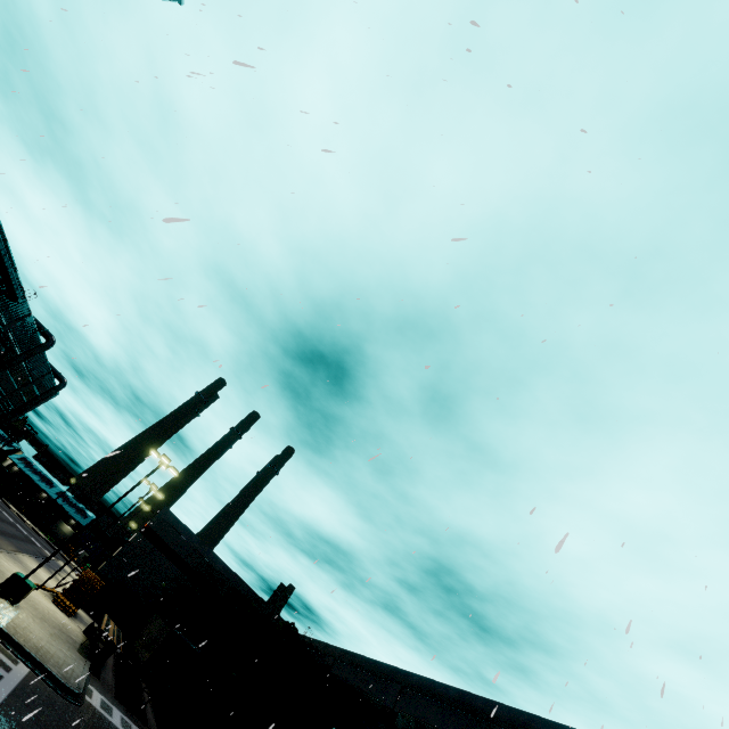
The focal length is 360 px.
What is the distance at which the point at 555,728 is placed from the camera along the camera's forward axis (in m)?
17.9

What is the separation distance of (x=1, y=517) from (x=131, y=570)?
89.6ft

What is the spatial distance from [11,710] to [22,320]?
43.0 meters

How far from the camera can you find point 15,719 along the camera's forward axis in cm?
1136

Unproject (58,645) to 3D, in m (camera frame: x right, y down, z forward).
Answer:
(-16.83, 15.45, 20.06)

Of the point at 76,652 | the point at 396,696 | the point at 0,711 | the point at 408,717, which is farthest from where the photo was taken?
the point at 396,696

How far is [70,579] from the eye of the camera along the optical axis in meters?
48.6

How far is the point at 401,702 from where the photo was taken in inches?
1017

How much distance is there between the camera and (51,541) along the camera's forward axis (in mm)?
78875

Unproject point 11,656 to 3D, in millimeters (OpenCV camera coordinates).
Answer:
(-14523, 12036, 15016)

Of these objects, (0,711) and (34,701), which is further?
(34,701)

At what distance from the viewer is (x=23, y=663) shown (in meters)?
15.3

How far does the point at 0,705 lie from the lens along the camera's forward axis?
1136 cm

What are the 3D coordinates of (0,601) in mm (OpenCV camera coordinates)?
(-18424, 12023, 18453)

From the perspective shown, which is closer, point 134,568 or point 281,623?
point 134,568

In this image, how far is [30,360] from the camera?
4781 cm

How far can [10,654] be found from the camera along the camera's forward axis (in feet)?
49.6

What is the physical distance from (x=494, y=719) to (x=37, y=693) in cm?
2192

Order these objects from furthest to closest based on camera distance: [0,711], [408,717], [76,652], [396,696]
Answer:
[396,696] > [408,717] > [76,652] > [0,711]

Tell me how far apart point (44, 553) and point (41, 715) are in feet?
190

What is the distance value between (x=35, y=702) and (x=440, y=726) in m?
21.4

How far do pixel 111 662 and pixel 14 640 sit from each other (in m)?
17.4

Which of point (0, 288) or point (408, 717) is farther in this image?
point (0, 288)
